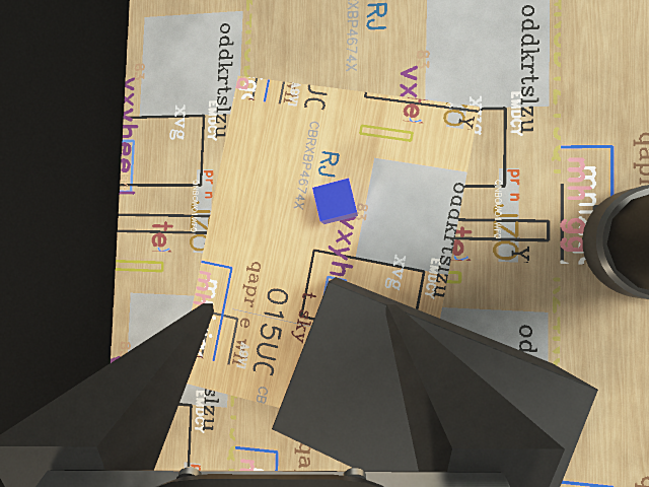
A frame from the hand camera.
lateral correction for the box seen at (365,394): right
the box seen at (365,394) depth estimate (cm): 24.5
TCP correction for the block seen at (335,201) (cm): right: 2.0 / up: 0.8
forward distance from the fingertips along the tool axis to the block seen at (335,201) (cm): 14.5
